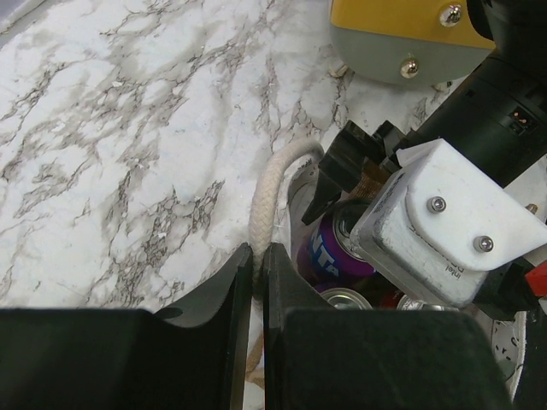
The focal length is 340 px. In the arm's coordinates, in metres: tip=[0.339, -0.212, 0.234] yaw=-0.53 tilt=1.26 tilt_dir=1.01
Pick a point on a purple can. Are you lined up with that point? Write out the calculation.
Purple can: at (326, 258)
Where the gripper would land if it went straight down: (260, 251)
Gap right in the picture ≈ 0.060 m
Gap up in the picture ≈ 0.025 m (as if seen from straight overhead; perspective puts the point's pixel below the landing spot)
Picture right, in the arm's axes = (cos(yaw), sin(yaw)) = (cos(-0.53), sin(-0.53)) = (0.863, -0.506)
Picture up, in the arm's axes = (-sin(yaw), cos(yaw)) = (0.506, 0.863)
Move = gap right × picture right + gap up × picture up = 0.060 × (0.863, -0.506) + 0.025 × (0.506, 0.863) = (0.064, -0.009) m
Goal = tip + move = (0.339, -0.212) + (0.064, -0.009) = (0.403, -0.221) m
Distance to move = √(0.064² + (-0.009)²) = 0.065 m
Lined up (within 0.02 m)? 0.065 ≥ 0.02, so no
